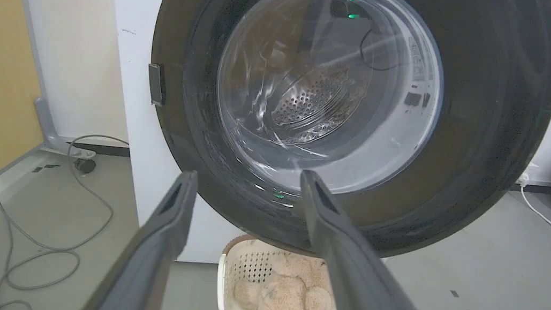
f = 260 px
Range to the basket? The basket appears at a camera distance of 580 millimeters.
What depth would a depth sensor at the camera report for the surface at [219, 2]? The distance from the camera to the surface at [219, 2] is 359 millimeters.
